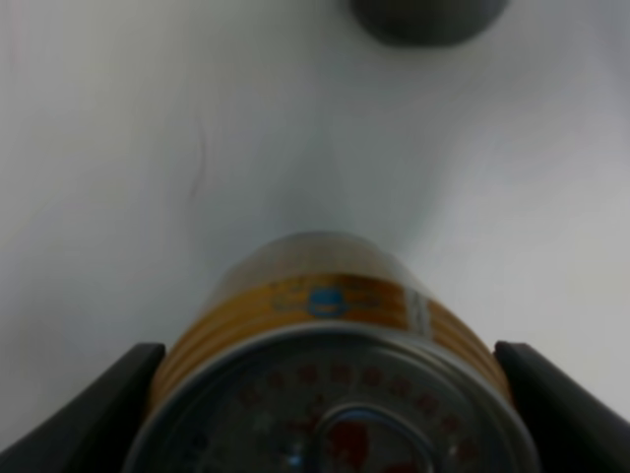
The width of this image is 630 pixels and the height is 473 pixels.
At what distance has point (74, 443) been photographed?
0.081 meters

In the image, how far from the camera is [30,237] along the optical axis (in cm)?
23.1

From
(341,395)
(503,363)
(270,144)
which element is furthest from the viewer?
(270,144)

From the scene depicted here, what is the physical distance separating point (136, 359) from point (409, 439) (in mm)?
49

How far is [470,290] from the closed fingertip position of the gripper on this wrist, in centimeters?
13.4

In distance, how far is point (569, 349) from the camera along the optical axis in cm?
24.2

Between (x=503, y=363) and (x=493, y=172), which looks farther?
(x=493, y=172)

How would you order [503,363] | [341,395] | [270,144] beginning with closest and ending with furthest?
[341,395]
[503,363]
[270,144]

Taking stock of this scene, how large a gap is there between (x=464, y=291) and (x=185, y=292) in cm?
11.0

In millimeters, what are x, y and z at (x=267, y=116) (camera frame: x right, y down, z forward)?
(-19, -46, 229)

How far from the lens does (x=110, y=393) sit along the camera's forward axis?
94 millimetres

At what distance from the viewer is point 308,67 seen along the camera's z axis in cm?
22.8

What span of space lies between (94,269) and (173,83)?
7.8 centimetres

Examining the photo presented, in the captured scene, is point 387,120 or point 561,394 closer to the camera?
point 561,394

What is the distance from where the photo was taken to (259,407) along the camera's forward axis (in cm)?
9.1

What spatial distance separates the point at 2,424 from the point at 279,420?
19.6cm

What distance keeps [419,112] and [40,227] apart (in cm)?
15.1

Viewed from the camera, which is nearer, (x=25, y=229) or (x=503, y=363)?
(x=503, y=363)

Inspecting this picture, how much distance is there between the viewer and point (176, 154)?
0.230m

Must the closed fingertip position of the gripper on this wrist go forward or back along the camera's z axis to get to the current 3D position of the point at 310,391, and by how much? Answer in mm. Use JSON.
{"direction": "back", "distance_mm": 30}

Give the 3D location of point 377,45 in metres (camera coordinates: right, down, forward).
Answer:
(0.023, -0.072, 0.229)

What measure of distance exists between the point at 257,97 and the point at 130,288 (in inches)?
3.49

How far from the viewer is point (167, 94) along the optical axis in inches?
8.95

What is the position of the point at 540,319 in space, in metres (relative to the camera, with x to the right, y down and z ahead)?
(0.089, 0.033, 0.241)

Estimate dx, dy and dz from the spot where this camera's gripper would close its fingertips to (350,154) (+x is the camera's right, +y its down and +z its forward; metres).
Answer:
(0.011, -0.062, 0.112)

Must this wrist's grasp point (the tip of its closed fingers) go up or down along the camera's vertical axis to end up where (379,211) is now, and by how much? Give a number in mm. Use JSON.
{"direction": "up", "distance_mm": 40}

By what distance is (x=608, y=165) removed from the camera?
0.776 feet
